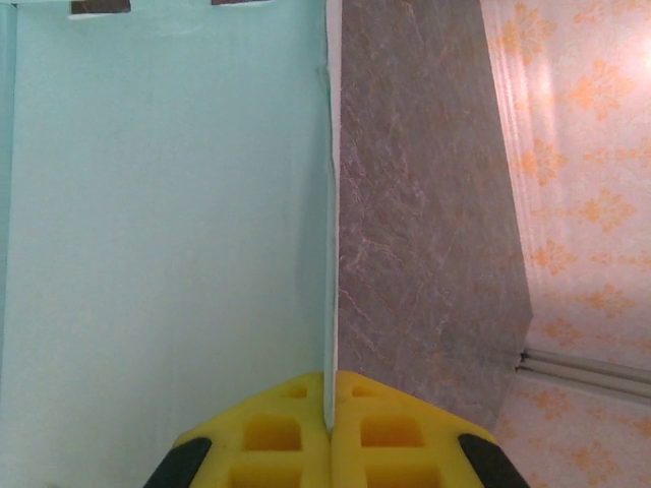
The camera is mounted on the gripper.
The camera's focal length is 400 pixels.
- the paper box near column 163, row 203 camera distance: 12.9 centimetres
- the point at column 423, row 145 depth estimate: 32.1 centimetres
- measured distance the point at column 423, row 145 to the paper box near column 163, row 203: 24.1 centimetres
